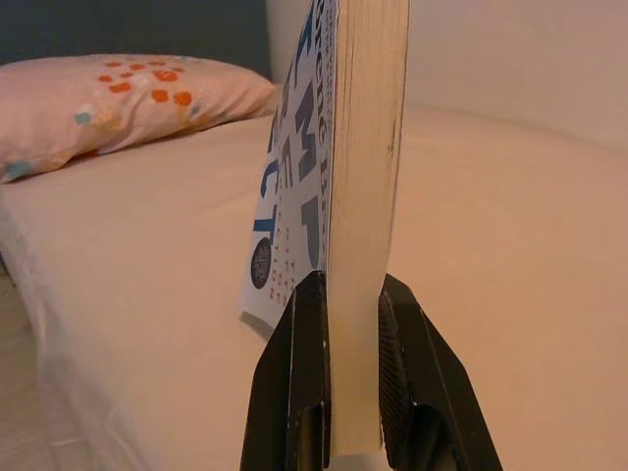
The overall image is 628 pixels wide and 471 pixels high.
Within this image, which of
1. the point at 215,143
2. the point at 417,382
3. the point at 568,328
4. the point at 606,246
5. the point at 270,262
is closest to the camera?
the point at 417,382

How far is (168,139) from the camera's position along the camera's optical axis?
76.2cm

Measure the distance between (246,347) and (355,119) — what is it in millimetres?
223

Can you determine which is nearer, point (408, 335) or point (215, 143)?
point (408, 335)

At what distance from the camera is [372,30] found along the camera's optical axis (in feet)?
0.260

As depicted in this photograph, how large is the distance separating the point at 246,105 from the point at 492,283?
0.673 meters

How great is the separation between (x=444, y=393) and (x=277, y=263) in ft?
0.457

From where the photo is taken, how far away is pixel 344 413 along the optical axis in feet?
0.280

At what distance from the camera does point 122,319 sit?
0.303 metres

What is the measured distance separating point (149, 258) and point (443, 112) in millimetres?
728

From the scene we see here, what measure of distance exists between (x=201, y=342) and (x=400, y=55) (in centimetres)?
24.8

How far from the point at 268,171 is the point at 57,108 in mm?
600

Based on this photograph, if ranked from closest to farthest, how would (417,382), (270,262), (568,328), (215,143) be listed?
(417,382) < (270,262) < (568,328) < (215,143)

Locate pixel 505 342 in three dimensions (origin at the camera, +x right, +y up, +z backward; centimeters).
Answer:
(13.7, -8.0, -28.4)

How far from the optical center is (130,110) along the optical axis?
2.341 feet

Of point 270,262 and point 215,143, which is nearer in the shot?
point 270,262

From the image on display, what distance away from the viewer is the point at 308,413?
0.212 ft

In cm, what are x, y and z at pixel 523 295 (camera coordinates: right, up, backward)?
(17.4, -5.4, -33.0)

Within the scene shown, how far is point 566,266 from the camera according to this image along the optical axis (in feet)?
1.226

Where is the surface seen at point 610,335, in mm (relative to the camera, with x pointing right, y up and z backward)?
(224, -79, -300)

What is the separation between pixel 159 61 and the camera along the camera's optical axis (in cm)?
80.5

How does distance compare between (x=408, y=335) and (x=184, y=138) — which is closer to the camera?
(x=408, y=335)

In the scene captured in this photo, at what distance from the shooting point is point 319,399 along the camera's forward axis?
0.065m
